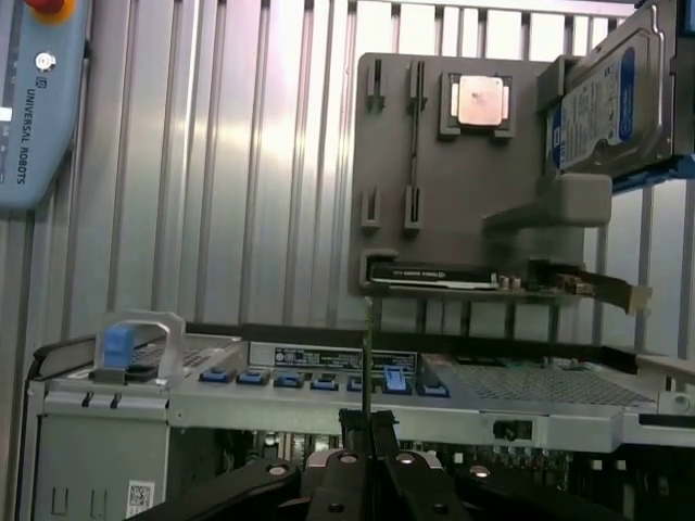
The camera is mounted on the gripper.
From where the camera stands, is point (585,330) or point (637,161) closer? Point (637,161)
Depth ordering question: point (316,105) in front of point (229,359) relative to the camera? No
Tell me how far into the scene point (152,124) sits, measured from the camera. 38.5 cm
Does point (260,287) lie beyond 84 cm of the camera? No
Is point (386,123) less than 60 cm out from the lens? Yes
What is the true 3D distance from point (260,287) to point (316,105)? 17.2 cm
